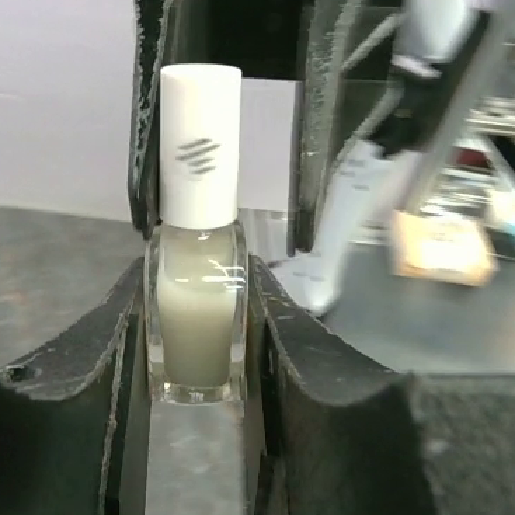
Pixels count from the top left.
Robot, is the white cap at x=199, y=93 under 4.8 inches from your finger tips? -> yep
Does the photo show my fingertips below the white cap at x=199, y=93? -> yep
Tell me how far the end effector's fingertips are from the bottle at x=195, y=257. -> 0.042 metres
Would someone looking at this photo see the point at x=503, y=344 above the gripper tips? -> nope
